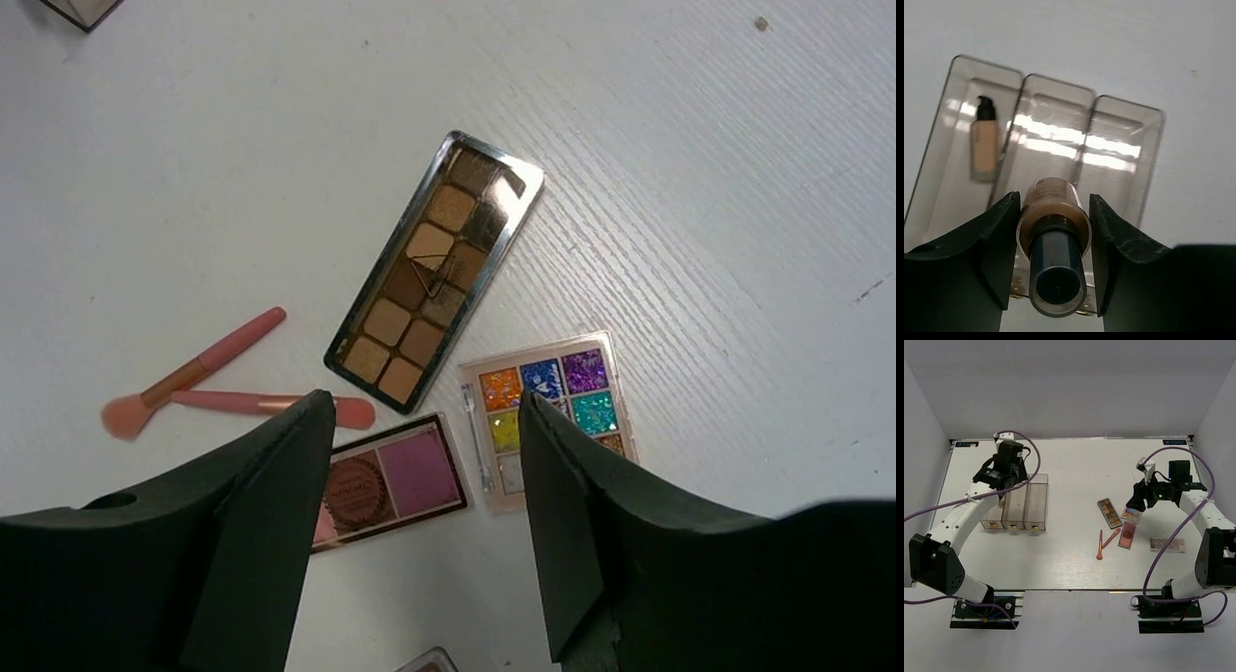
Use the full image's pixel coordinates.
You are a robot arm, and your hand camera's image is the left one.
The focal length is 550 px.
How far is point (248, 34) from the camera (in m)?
0.296
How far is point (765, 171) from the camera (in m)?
0.239
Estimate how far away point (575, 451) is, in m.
0.101
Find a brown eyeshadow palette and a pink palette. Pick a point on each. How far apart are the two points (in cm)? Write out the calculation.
Brown eyeshadow palette: at (436, 273), depth ≈ 26.2 cm
Pink palette: at (385, 484), depth ≈ 26.2 cm
Difference in the image plane ≈ 10.3 cm
Depth difference = 26.2 - 26.2 = 0.0 cm
Distance = √(difference in the image plane² + depth difference²) = √(10.3² + 0.0²) = 10.3 cm
